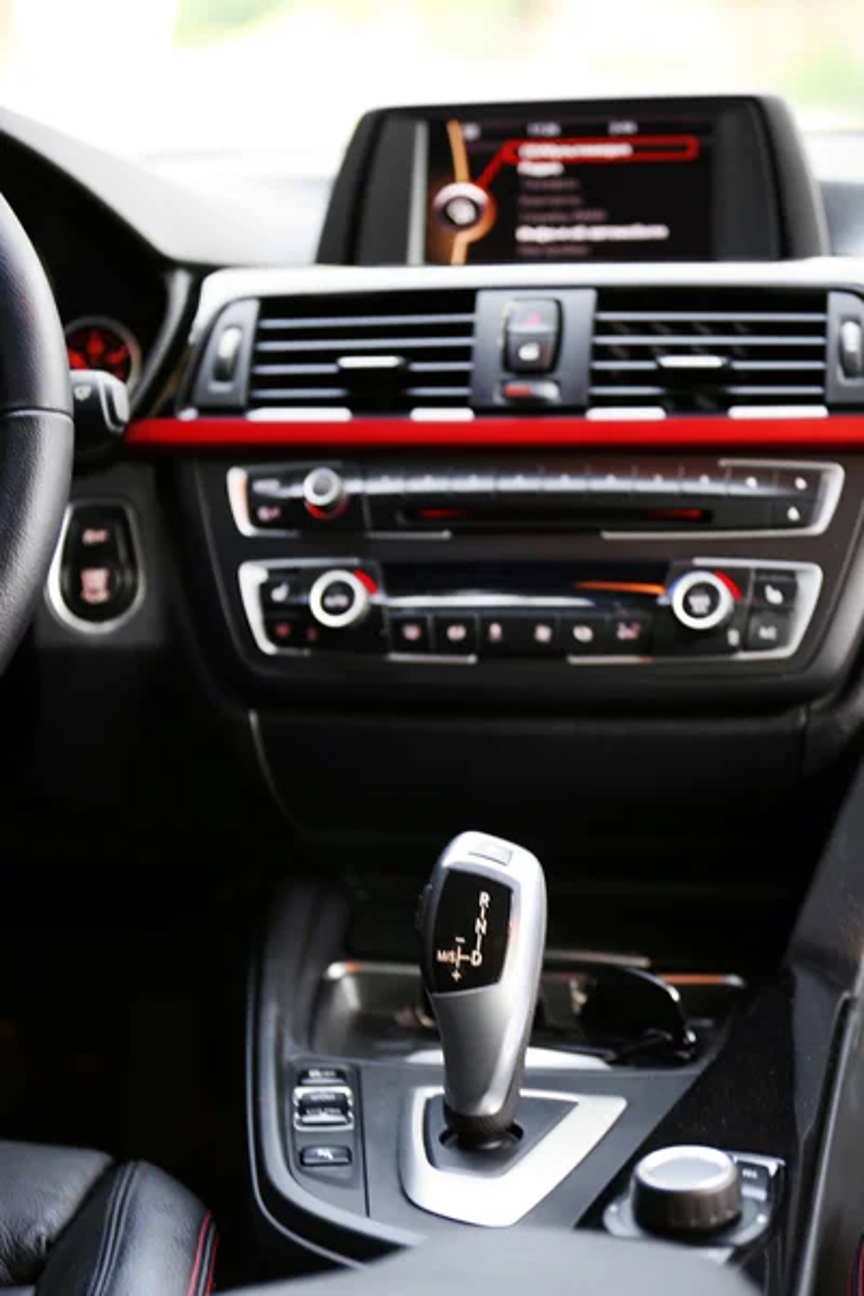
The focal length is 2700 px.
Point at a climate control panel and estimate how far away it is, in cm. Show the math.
Pixel: (530, 608)
Opposite edges: (245, 608), (811, 612)
Span in pixels = sqrt((811 - 245)^2 + (612 - 608)^2) = 566 px
Actual span ≈ 25.4 cm
Depth = focal length * actual span / span in pixels = 2700 * 25.4 / 566 = 121.2 cm
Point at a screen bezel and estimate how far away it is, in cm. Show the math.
Pixel: (741, 178)
Opposite edges: (335, 186), (806, 173)
Span in pixels = sqrt((806 - 335)^2 + (186 - 173)^2) = 471 px
Actual span ≈ 23.1 cm
Depth = focal length * actual span / span in pixels = 2700 * 23.1 / 471 = 132.4 cm
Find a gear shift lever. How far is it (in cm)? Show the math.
Pixel: (482, 975)
Opposite edges: (480, 1145), (484, 834)
Span in pixels = sqrt((484 - 480)^2 + (1145 - 834)^2) = 311 px
Actual span ≈ 12.1 cm
Depth = focal length * actual span / span in pixels = 2700 * 12.1 / 311 = 105.0 cm
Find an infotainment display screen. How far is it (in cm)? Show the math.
Pixel: (573, 186)
Opposite edges: (331, 195), (811, 178)
Span in pixels = sqrt((811 - 331)^2 + (195 - 178)^2) = 480 px
Actual span ≈ 23.5 cm
Depth = focal length * actual span / span in pixels = 2700 * 23.5 / 480 = 132.2 cm
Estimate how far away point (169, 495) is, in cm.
126.6
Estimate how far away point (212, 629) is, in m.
1.26
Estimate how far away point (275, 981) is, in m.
1.25
